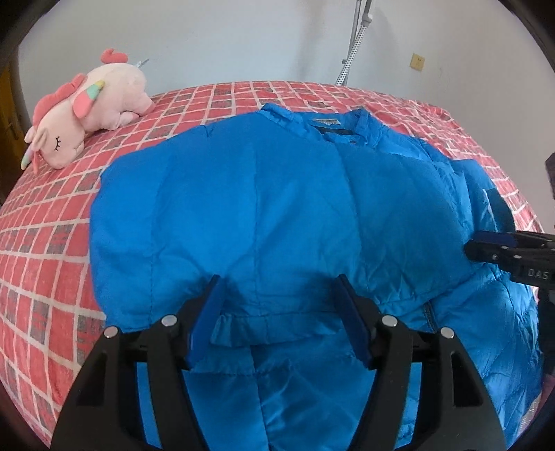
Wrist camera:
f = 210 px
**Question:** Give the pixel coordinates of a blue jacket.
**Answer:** (278, 208)

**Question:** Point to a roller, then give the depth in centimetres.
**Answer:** I can't find the roller in this picture.

